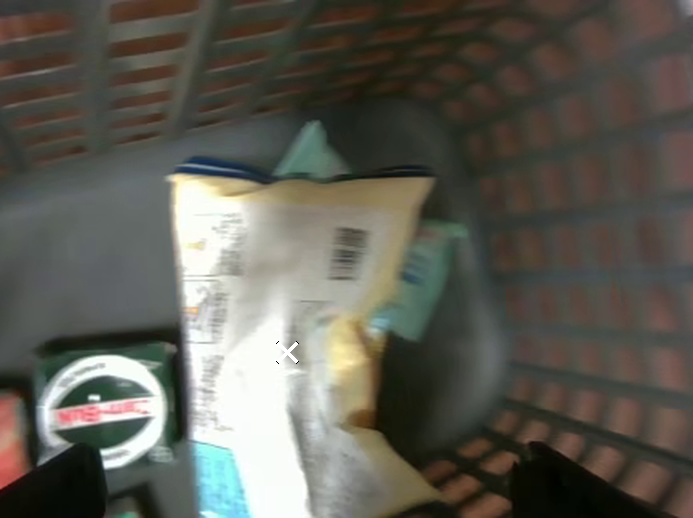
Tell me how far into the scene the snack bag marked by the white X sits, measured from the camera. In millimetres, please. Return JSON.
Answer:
{"answer_mm": 267}
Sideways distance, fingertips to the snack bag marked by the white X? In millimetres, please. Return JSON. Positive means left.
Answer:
{"left_mm": 9}
